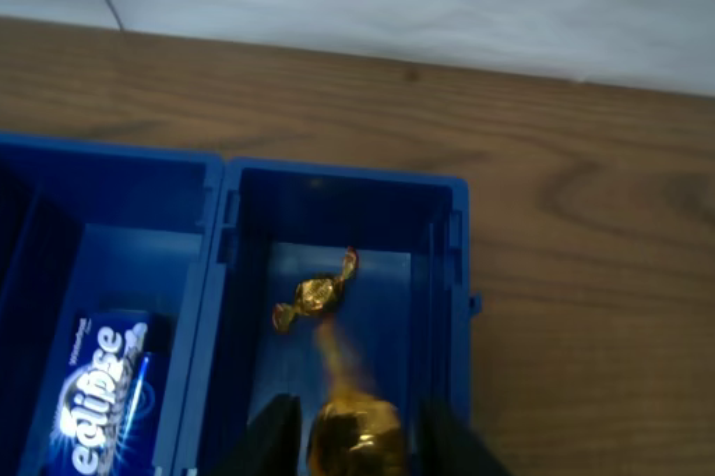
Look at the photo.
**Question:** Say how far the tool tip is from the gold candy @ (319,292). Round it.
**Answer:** roughly 6 in

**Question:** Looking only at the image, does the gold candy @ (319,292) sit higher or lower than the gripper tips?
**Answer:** higher

